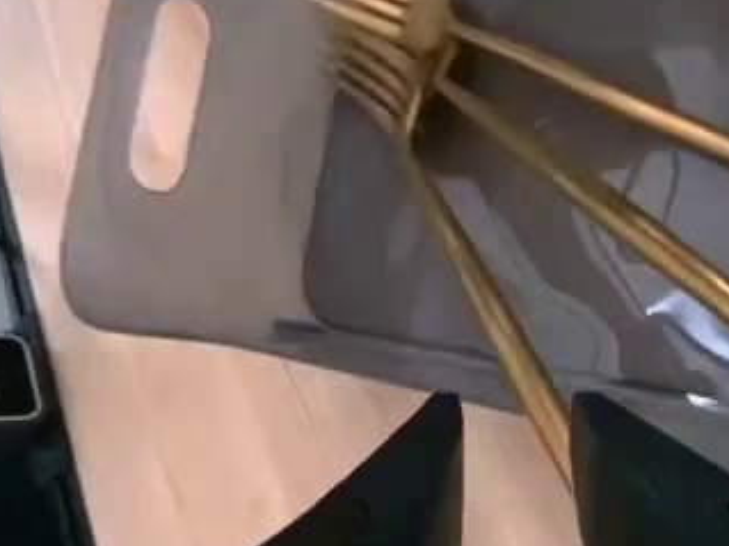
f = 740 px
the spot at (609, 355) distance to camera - 18.7cm
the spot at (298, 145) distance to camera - 27.2cm
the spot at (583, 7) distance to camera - 21.0cm
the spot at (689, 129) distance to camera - 18.1cm
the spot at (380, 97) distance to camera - 24.6cm
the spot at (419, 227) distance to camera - 23.2cm
